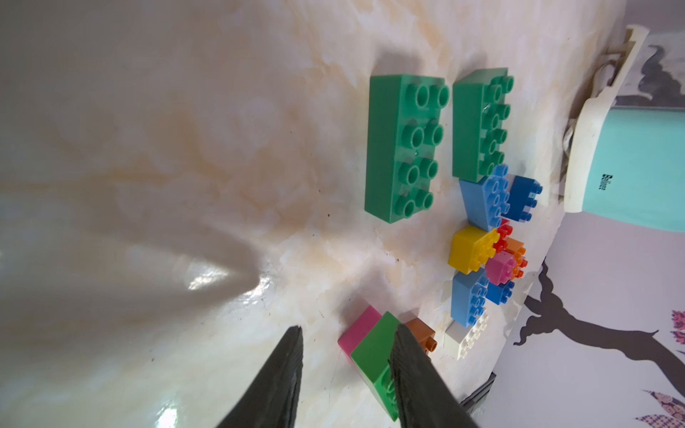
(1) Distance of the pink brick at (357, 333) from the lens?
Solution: 15.2 cm
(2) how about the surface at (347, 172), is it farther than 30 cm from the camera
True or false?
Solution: false
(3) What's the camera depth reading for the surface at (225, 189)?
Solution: 8.2 cm
